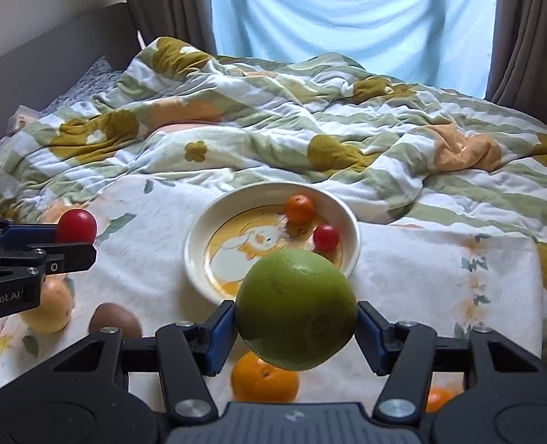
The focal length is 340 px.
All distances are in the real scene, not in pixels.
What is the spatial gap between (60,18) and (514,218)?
1806 mm

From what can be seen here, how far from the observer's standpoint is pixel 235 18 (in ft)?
4.872

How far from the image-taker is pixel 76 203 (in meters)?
0.839

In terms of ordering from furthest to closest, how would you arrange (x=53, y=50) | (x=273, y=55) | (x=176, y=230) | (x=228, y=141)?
(x=273, y=55) → (x=53, y=50) → (x=228, y=141) → (x=176, y=230)

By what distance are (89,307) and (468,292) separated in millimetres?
435

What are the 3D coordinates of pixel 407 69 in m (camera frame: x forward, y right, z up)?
(1.318, 0.570, 0.661)

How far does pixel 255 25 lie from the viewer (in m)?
1.473

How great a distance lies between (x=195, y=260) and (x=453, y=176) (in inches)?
26.32

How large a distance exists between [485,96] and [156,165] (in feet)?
4.211

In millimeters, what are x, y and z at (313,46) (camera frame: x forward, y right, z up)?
(1431, 173, 799)

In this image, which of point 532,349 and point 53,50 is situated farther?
point 53,50

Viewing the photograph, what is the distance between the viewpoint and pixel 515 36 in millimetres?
903

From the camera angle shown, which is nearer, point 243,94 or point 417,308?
point 417,308

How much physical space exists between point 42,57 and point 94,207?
109.1 cm

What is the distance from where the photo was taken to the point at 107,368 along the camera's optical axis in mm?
71

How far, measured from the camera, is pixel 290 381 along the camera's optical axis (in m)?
0.257

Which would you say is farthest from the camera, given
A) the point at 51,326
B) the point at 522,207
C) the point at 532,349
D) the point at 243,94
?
the point at 243,94

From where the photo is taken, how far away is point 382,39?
4.210ft

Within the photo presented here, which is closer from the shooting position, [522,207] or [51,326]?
[51,326]

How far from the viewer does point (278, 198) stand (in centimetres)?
44.7

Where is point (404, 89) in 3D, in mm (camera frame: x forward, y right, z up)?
(1091, 450, 465)

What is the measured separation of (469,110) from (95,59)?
1.556 m

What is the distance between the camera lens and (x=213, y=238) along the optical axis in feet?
1.371
